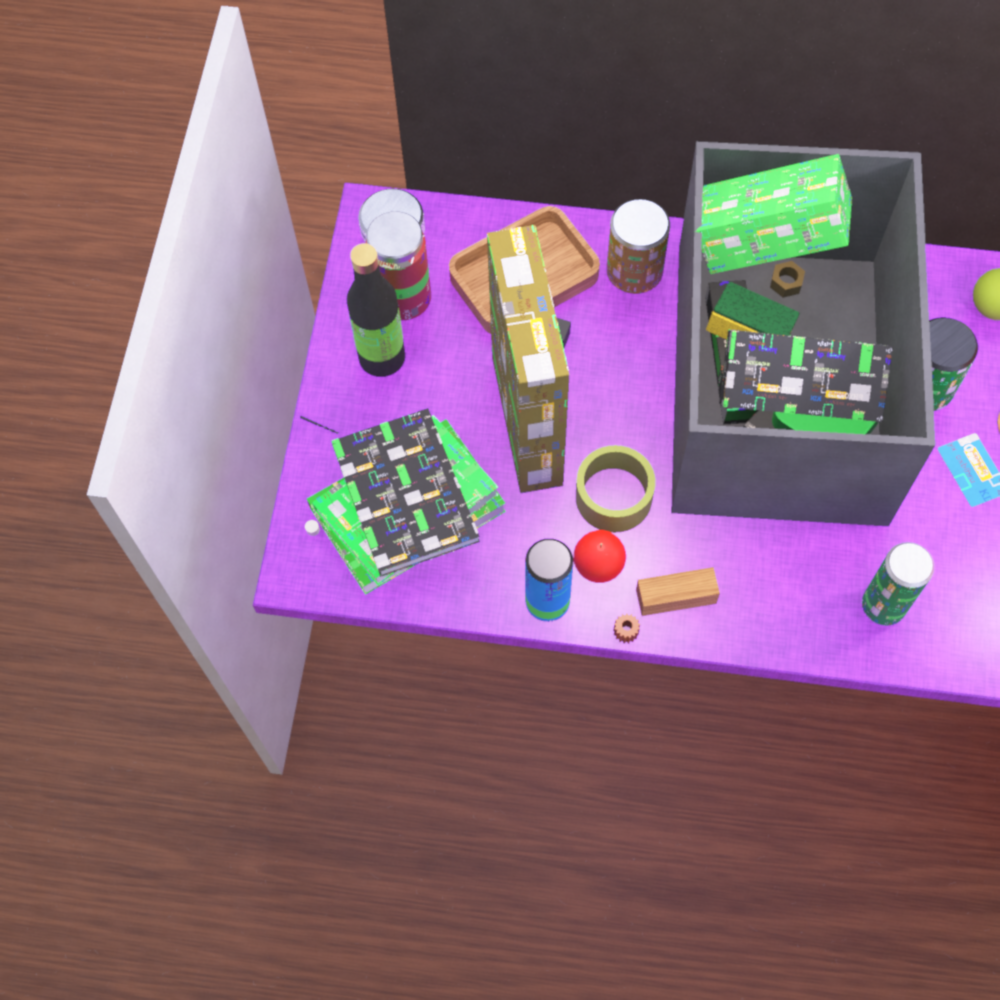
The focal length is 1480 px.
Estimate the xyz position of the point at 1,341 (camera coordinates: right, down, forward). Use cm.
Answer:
(-96.9, -30.8, 287.8)

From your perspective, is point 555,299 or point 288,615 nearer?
point 288,615

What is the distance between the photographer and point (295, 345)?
222.8 centimetres

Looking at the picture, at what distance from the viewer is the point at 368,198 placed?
1.93m

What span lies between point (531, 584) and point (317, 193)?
1.60 m

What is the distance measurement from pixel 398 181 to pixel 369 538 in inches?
58.53

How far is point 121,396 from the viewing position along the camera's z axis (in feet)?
4.96

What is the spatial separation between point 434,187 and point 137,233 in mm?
741

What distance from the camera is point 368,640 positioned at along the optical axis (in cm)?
261.7

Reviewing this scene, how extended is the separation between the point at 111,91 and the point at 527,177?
3.651 feet

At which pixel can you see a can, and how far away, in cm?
(897, 583), 160.3 cm

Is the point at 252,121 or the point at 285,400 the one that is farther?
the point at 285,400

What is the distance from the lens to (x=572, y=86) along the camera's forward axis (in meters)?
2.27

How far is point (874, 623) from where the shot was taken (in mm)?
1721

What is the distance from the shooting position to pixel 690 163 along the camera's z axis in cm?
240.4

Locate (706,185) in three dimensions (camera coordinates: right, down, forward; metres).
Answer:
(0.243, -0.370, 1.744)

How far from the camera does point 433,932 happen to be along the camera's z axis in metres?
2.41

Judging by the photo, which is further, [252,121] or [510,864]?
[510,864]
